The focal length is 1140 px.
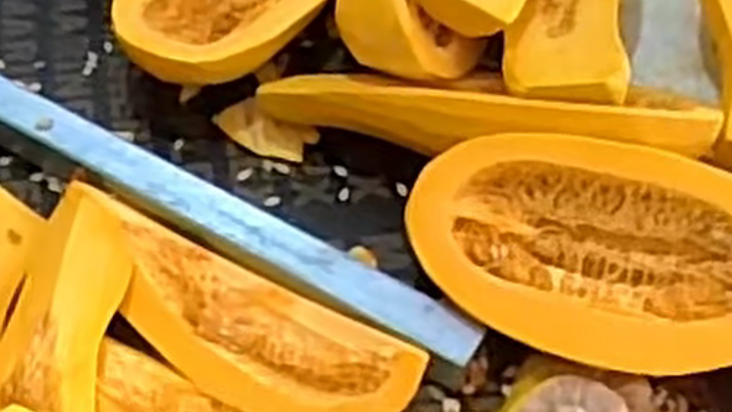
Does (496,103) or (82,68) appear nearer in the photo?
(496,103)

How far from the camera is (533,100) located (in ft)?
2.947

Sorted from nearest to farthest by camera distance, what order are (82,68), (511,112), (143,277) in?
(143,277) → (511,112) → (82,68)

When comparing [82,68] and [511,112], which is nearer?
[511,112]

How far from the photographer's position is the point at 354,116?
93.8 cm

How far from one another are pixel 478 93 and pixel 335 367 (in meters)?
0.268

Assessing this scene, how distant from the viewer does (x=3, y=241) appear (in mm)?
836

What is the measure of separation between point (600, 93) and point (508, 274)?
0.162 m

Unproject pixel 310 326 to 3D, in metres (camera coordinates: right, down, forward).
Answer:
(-0.039, 0.084, 0.802)

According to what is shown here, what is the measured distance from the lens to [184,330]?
31.37 inches

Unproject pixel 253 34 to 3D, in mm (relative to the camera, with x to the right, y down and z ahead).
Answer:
(-97, -149, 979)

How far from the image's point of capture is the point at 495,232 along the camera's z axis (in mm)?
847

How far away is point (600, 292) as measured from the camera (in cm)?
83.5

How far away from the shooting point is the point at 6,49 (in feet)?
3.315

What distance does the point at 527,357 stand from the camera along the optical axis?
2.809 ft

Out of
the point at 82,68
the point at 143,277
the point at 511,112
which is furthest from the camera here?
the point at 82,68

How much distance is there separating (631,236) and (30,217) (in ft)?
1.460

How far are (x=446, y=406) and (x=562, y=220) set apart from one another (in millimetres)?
163

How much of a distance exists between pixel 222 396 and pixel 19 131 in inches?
12.22

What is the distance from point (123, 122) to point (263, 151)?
0.127 metres

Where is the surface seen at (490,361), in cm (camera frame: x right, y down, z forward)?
(8.9, 11.3, 85.3)

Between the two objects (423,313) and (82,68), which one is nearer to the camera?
(423,313)

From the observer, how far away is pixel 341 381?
76.5 cm
